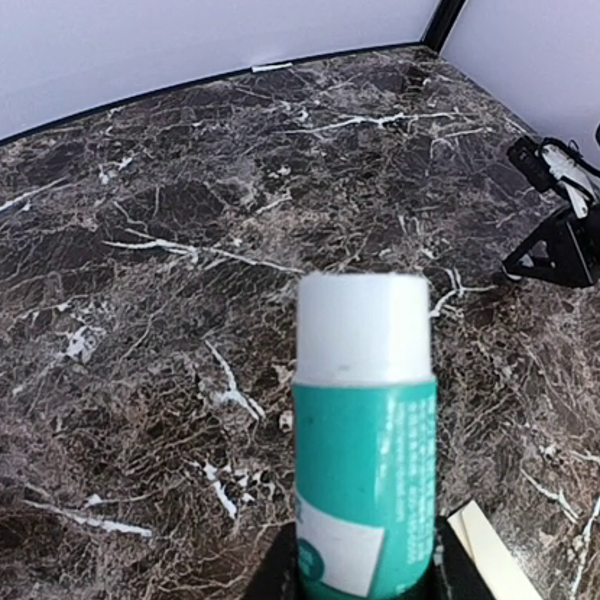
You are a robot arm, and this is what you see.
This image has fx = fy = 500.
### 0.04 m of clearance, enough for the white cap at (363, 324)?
Yes.

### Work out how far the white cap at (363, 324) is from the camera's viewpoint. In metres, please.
Looks like 0.073 m.

